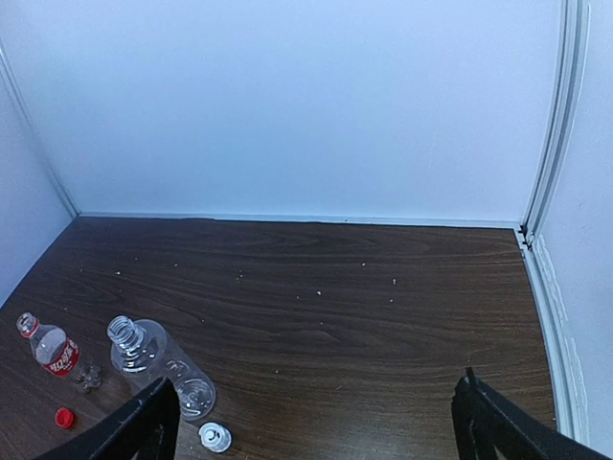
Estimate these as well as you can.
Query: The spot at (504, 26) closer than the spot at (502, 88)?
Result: yep
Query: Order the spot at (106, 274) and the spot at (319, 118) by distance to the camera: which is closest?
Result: the spot at (319, 118)
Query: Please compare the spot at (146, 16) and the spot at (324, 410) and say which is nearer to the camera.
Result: the spot at (324, 410)
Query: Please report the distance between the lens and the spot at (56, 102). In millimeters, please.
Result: 580 mm
